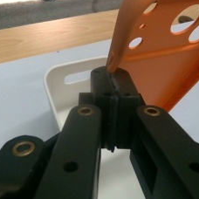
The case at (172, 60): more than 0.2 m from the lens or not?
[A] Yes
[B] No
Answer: B
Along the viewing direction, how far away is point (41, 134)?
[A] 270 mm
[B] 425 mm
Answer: A
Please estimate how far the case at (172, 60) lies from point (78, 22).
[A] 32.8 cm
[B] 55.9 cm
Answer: A
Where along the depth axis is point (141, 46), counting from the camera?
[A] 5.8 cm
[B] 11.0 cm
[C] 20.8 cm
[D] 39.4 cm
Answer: B
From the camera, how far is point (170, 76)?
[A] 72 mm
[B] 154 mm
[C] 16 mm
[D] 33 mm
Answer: B
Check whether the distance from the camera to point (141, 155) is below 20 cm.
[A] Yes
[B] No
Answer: A
